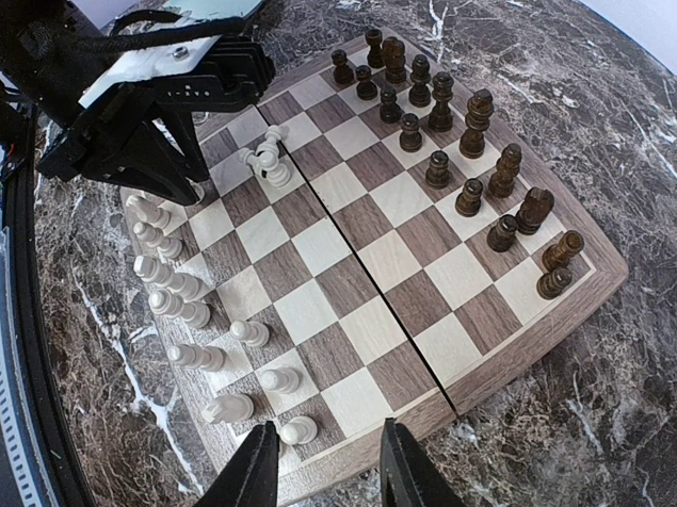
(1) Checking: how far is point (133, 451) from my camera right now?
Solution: Roughly 8.9 in
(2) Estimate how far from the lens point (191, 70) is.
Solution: Roughly 5.0 in
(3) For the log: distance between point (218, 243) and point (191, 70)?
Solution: Roughly 5.3 in
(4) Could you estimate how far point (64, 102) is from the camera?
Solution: Roughly 5.7 in
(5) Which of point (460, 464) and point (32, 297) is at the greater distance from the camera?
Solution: Point (32, 297)
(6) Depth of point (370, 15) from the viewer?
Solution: Roughly 13.3 in
